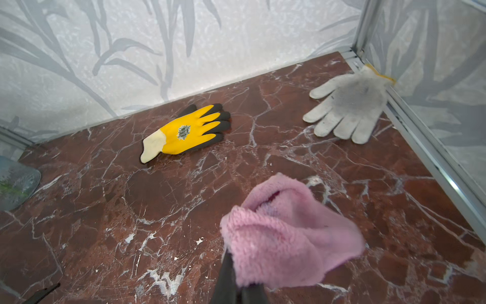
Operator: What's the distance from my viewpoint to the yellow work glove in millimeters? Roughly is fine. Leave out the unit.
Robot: 424
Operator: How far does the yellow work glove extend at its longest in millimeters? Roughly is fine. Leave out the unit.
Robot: 239
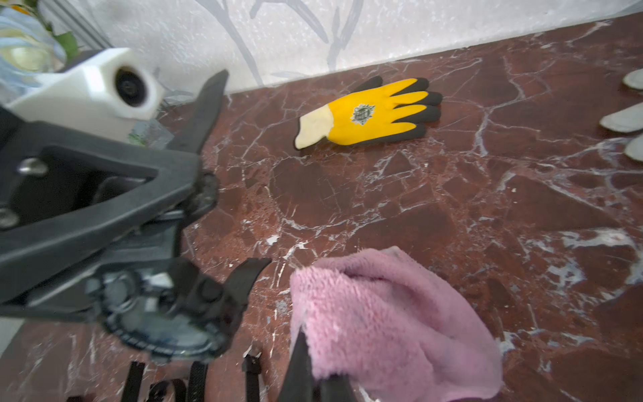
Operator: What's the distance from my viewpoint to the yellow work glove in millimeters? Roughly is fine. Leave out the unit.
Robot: 367
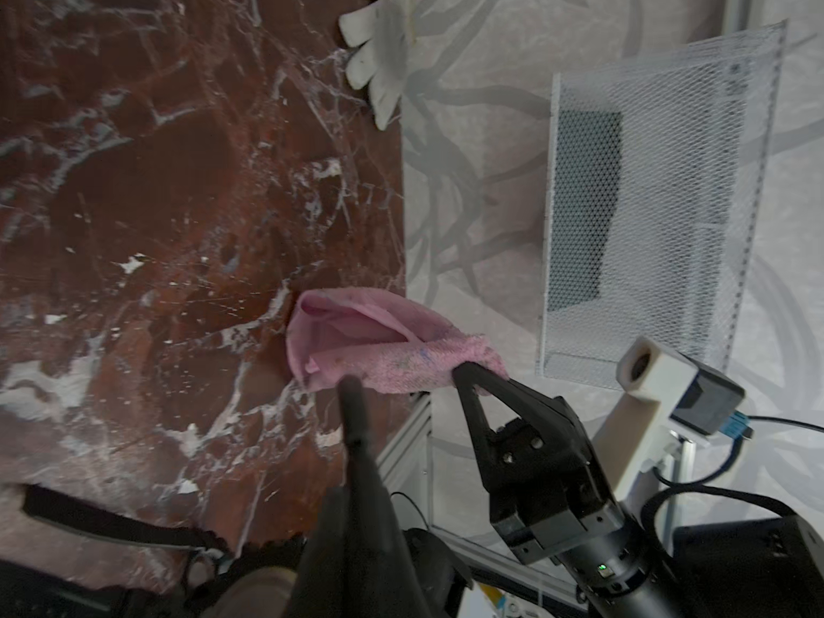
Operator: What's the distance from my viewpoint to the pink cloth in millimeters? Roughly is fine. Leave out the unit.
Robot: 291
